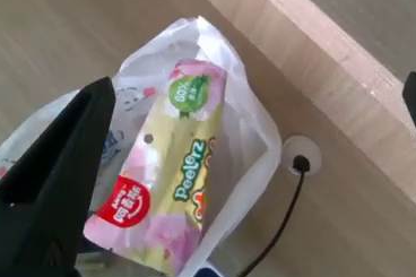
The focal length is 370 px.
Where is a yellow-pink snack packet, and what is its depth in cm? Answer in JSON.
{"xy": [167, 175], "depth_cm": 28.9}
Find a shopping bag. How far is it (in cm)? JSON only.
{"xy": [150, 74], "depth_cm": 40.5}
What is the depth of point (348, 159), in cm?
50.3
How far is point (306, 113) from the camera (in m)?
0.529
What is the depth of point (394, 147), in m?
0.459
